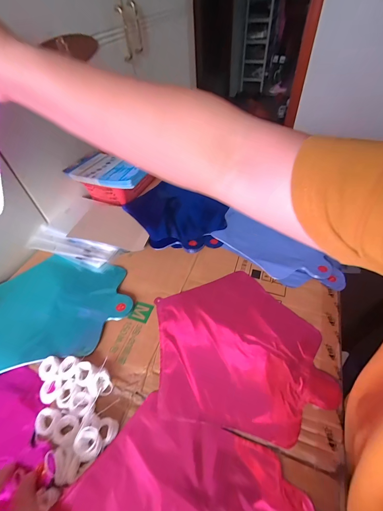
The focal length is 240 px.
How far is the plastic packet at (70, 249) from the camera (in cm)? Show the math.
Edge pixels: (32, 235), (112, 259)
True span: about 16.7 cm
Span in the image = sqrt((112 - 32)^2 + (259 - 235)^2) = 84 px
Distance from the camera = focal length * true span / span in the image = 240 * 16.7 / 84 = 47.7 cm
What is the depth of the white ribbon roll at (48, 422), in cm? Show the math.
Edge pixels: (54, 408), (37, 435)
True span: about 3.8 cm
Span in the image = sqrt((54 - 37)^2 + (435 - 408)^2) = 32 px
Distance from the camera = focal length * true span / span in the image = 240 * 3.8 / 32 = 28.5 cm
